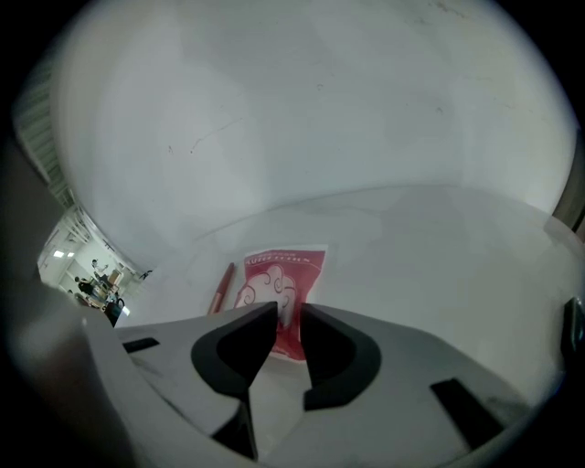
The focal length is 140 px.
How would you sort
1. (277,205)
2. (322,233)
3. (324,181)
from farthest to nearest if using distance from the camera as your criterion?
(277,205) > (324,181) > (322,233)

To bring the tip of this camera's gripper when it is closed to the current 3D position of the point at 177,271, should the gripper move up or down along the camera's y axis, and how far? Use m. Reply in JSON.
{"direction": "down", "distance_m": 0.029}

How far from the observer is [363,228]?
6.18 inches

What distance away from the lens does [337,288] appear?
4.75 inches

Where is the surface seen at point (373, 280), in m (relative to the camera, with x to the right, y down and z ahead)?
(0.076, 0.043, 0.112)

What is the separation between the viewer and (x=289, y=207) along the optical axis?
24.9 cm

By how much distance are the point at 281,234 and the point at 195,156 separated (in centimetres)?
23.8

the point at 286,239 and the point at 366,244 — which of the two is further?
the point at 286,239

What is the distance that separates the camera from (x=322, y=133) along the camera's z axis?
174 mm

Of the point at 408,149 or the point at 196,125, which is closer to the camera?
the point at 408,149

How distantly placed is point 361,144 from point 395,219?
12.1cm

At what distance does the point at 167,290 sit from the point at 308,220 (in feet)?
0.993

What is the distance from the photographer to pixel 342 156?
0.624 ft

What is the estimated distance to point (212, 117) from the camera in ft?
0.562

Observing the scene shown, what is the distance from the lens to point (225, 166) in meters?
0.231

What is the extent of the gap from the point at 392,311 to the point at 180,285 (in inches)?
12.24

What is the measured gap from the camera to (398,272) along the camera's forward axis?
0.104 m

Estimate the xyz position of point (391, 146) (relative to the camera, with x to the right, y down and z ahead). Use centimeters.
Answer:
(15.3, -13.2, 16.0)

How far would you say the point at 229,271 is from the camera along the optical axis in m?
0.180

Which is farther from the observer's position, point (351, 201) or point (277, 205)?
point (277, 205)

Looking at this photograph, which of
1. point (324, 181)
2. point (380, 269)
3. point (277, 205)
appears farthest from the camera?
point (277, 205)

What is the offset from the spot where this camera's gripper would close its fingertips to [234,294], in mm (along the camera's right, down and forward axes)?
(-63, 23, 49)

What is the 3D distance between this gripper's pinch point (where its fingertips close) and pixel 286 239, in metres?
0.096

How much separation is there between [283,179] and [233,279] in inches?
7.12

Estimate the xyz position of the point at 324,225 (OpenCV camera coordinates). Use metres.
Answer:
(0.046, -0.011, 0.186)

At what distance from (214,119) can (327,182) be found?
8.81 inches

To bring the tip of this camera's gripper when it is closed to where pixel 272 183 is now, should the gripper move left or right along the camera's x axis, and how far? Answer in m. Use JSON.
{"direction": "left", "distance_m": 0.026}
